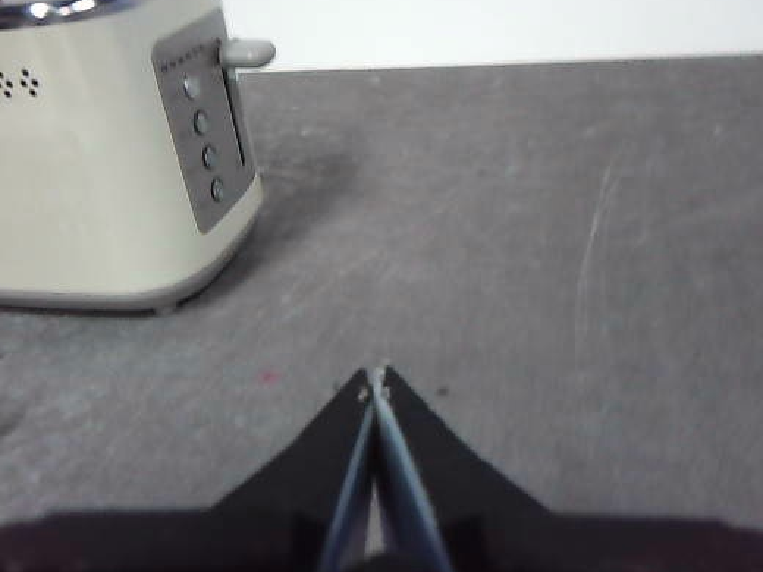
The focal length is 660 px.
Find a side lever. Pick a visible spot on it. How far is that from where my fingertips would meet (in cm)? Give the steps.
Where the fingertips would meet: at (381, 416), depth ≈ 12.3 cm
Side lever: at (248, 52), depth ≈ 37.4 cm
Ahead = object depth - fingertip depth = 37.4 - 12.3 = 25.1 cm
Right of the fingertips ≈ -7.3 cm
Down from the fingertips ≈ -14.6 cm
Total distance = √(ahead² + right² + down²) = √(25.1² + (-7.3)² + (-14.6)²) = 29.9 cm
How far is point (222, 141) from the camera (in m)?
0.392
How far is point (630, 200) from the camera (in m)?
0.456
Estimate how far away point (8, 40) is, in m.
0.299
